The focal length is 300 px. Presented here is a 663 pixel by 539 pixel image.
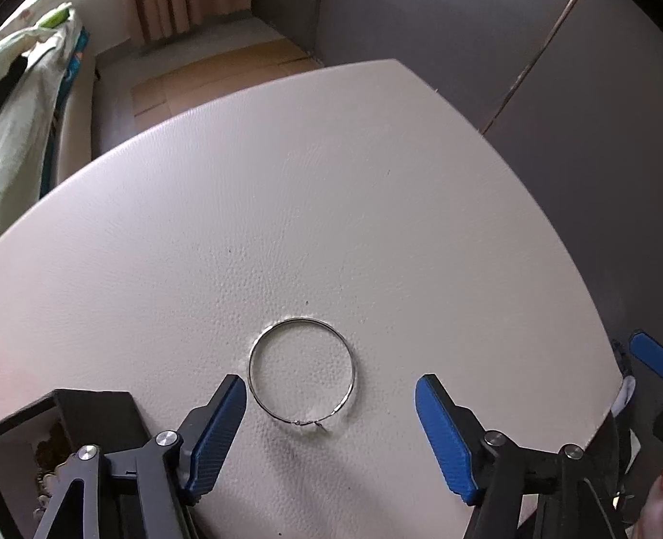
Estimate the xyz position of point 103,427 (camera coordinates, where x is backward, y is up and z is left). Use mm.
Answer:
(-77, -58, 89)

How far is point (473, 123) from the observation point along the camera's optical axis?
54.7 centimetres

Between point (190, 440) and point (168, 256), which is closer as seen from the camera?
point (190, 440)

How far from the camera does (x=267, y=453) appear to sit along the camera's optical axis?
4.51 inches

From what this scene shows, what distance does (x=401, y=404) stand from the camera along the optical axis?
5.10 inches

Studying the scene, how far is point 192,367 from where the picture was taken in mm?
125

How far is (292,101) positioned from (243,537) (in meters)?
0.275

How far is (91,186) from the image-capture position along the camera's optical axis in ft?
0.502

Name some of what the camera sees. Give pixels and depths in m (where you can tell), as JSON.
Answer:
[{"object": "bangle", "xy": [301, 371]}, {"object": "white table", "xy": [229, 196], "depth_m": 0.160}]

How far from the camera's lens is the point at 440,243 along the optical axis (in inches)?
6.45

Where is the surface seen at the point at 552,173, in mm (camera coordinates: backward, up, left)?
(-427, 195, -418)

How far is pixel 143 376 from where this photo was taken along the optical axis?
11.9cm

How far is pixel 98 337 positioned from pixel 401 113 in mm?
250

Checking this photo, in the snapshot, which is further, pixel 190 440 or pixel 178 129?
pixel 178 129

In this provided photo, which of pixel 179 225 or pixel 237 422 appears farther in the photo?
pixel 179 225

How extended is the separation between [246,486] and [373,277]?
12.3 cm

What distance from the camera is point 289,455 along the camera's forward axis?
115 millimetres

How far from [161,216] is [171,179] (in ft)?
0.089
